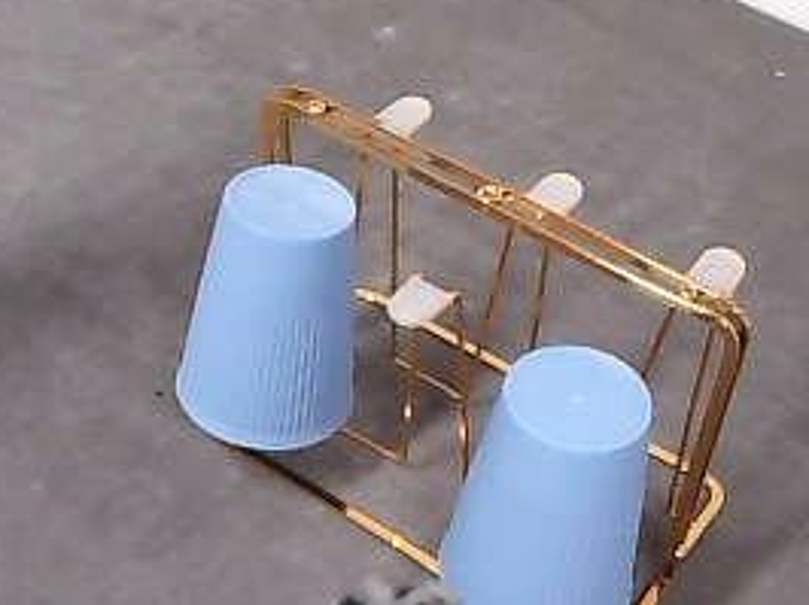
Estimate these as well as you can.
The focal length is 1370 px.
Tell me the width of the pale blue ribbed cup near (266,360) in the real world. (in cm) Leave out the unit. 6.3
